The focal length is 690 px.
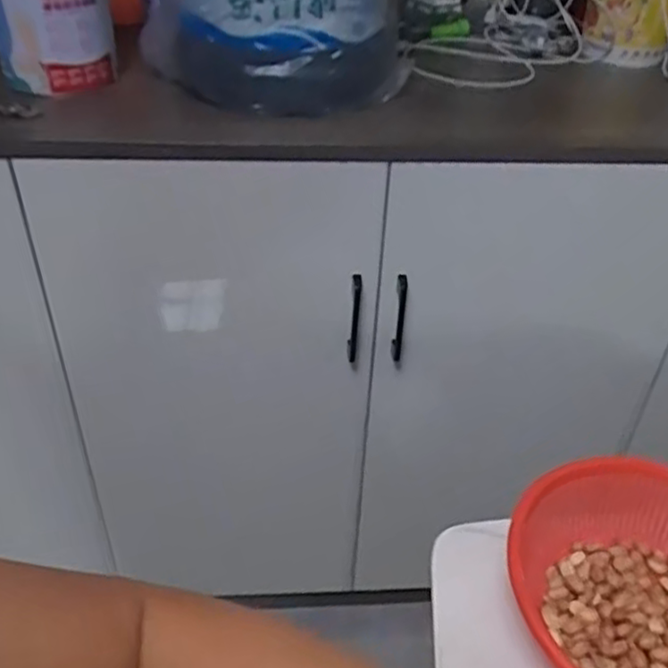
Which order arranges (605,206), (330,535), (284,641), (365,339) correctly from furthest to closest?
(330,535), (365,339), (605,206), (284,641)

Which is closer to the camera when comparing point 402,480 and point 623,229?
point 623,229

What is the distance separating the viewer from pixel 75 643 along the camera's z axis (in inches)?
11.03

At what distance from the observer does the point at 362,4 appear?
0.688 metres

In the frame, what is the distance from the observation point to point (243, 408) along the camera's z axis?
103.0 cm

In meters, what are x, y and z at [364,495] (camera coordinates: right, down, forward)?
(0.046, 0.240, 1.049)

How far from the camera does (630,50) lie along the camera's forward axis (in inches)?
35.52

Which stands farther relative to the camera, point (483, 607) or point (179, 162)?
point (179, 162)

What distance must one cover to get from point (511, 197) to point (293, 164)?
0.237 metres

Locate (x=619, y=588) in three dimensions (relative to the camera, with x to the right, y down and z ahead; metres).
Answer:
(0.181, 0.161, 0.447)

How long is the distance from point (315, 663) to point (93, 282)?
629mm

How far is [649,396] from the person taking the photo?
36.03 inches

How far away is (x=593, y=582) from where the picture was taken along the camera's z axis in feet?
1.475

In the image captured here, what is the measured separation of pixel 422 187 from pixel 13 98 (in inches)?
16.50

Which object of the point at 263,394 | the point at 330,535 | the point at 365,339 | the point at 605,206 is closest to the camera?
the point at 605,206

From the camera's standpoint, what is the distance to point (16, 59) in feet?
2.292

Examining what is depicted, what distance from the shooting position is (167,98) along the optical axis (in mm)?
722

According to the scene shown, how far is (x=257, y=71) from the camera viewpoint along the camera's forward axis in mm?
690

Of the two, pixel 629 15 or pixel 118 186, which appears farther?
pixel 629 15

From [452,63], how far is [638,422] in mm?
536

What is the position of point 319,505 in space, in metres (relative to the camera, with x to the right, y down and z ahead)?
(-0.023, 0.264, 1.083)

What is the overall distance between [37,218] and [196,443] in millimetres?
448

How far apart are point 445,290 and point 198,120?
0.332 m
